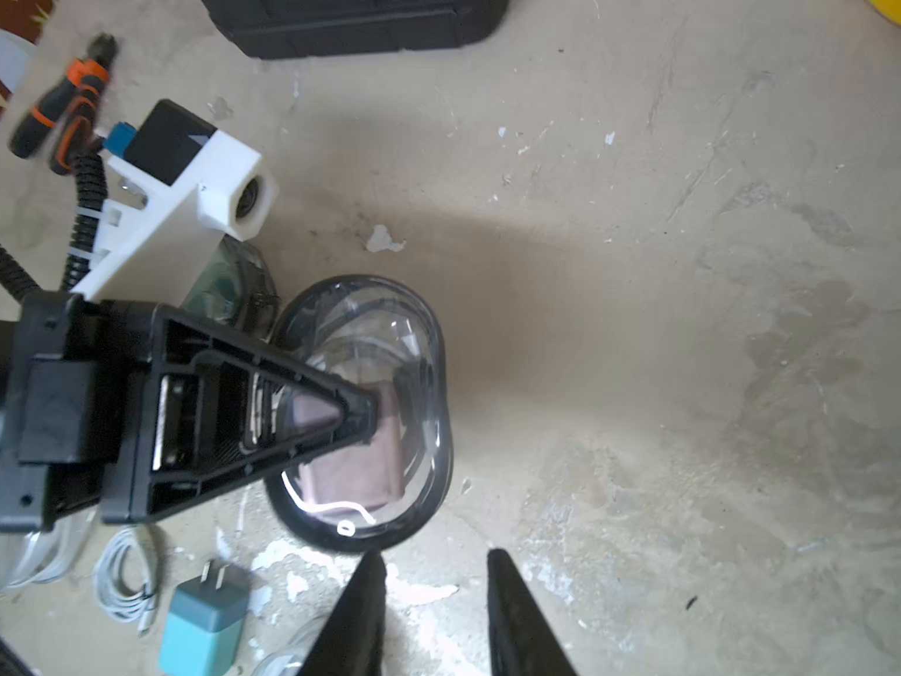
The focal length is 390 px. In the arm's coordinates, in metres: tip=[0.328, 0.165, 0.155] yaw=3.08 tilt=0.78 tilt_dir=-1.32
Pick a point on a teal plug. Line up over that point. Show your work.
Teal plug: pixel (207, 613)
Spot straight below the gripper: (505, 510)
Offset right in the image ≈ -0.180 m
Offset up in the image ≈ -0.060 m
Image right, in the arm's axes = (cos(yaw), sin(yaw)) = (cos(3.08), sin(3.08)) = (-0.998, 0.062)
Image up, in the arm's axes = (-sin(yaw), cos(yaw)) = (-0.062, -0.998)
Move = offset right × image right + offset up × image up = -0.180 × (-0.998, 0.062) + (-0.060) × (-0.062, -0.998) = (0.183, 0.049) m
New position = tip + move = (0.328, 0.165) + (0.183, 0.049) = (0.511, 0.214) m
Distance to move = √(0.183² + 0.049²) = 0.189 m
Lined up before moving (within 0.02 m)? 0.189 ≥ 0.02, so no
